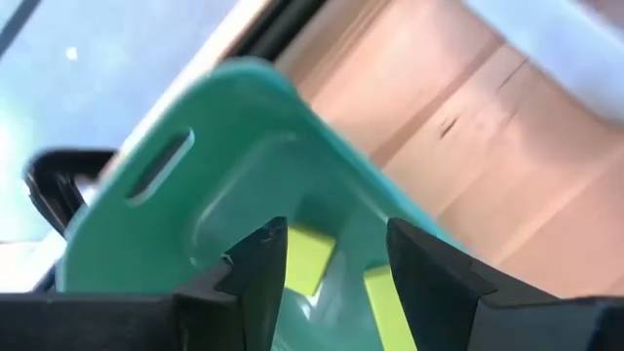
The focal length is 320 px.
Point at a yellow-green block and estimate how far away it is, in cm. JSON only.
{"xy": [310, 245], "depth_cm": 17.6}
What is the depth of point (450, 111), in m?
0.183
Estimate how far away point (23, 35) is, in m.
1.249
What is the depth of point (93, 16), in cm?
119.4
